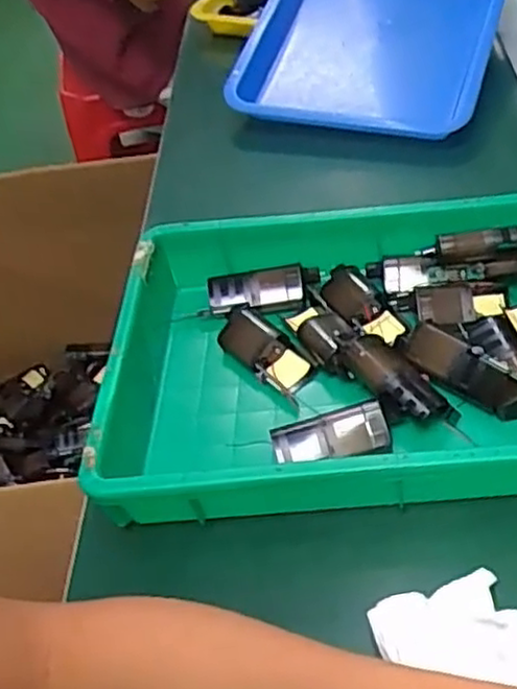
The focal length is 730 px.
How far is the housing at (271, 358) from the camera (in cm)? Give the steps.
Endpoints: (226, 318), (306, 382)
True size ≈ 7.6 cm
Apparent size = √((306 − 226)² + (382 − 318)²) = 102 px
Distance = focal length × true size / apparent size = 730 × 7.6 / 102 = 54.4 cm
